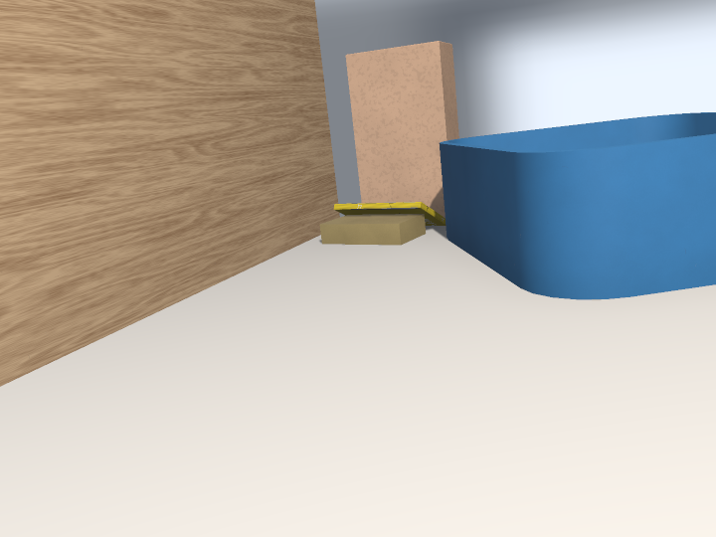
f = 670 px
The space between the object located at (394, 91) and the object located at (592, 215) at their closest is 5 centimetres.
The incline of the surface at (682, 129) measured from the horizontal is 90 deg.
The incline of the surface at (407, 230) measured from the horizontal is 90 deg.
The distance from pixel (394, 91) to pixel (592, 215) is 40 centimetres.
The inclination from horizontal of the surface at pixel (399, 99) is 90 deg.
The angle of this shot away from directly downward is 77 deg.
